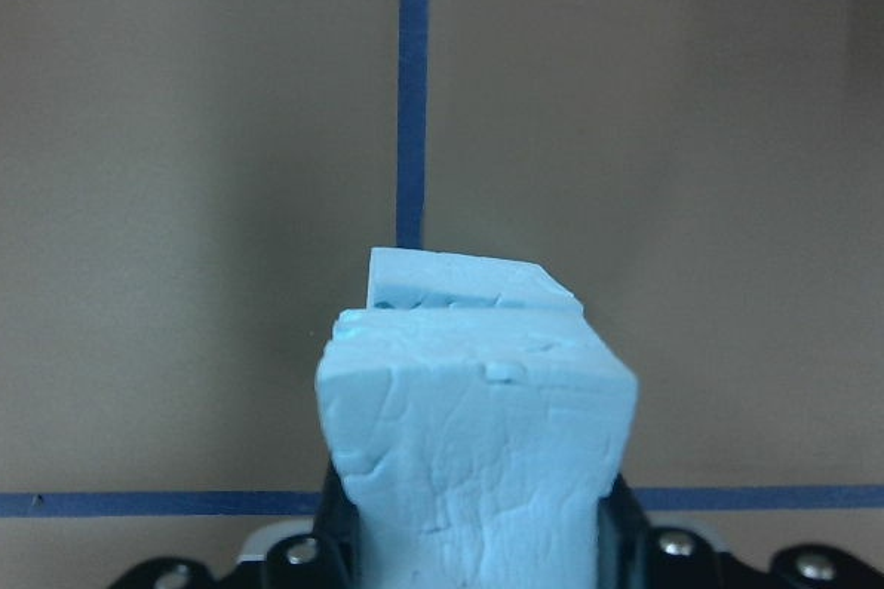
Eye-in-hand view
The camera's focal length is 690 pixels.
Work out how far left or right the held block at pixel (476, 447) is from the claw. Roughly 0.1 cm right.
